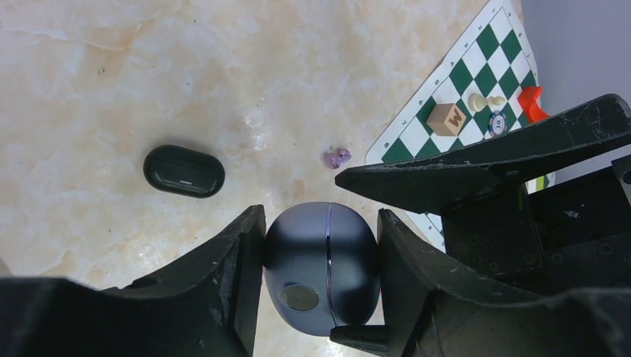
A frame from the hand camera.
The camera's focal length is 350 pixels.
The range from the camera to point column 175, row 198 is 317 millimetres.
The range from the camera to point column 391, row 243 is 121 millimetres.
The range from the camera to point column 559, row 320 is 44 millimetres.
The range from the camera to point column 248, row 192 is 348 millimetres.
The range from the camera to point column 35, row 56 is 258 millimetres.
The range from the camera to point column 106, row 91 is 282 millimetres.
